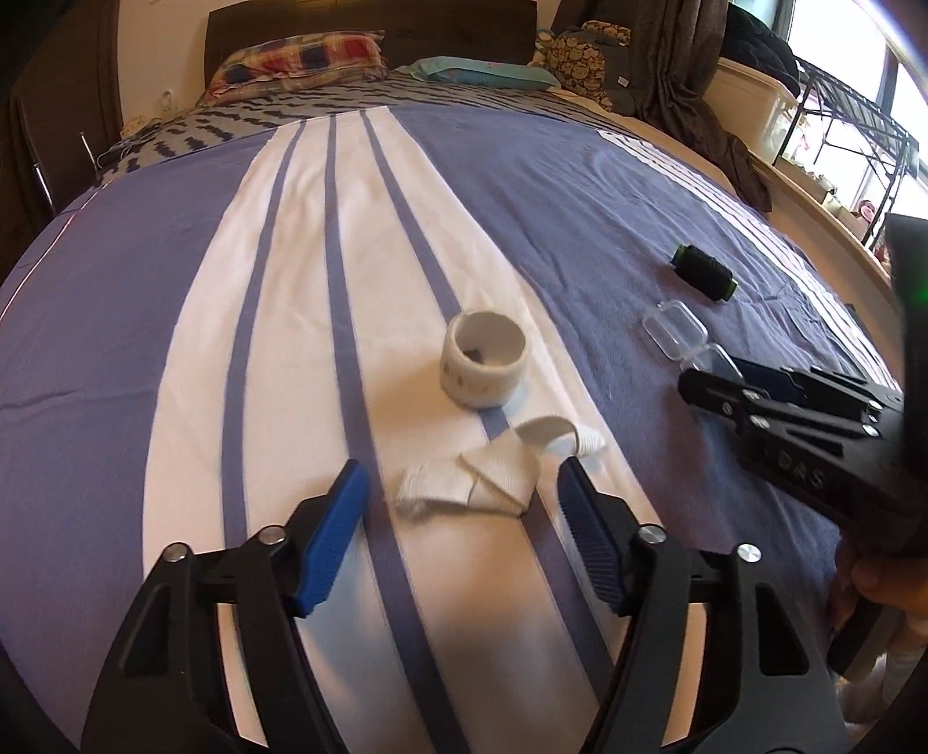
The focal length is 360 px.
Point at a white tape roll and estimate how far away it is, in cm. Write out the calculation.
Pixel: (471, 336)
Endpoints: (474, 407), (494, 311)
Size in the image = sqrt((494 - 474)**2 + (407 - 311)**2) = 98 px
Physical size ~ 3.8 cm
Depth = focal length * physical size / size in the image = 360 * 3.8 / 98 = 14.0 cm
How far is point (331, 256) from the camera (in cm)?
19.8
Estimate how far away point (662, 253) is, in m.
0.251
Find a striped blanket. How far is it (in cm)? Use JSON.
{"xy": [230, 323], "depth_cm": 15.7}
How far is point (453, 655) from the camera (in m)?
0.084
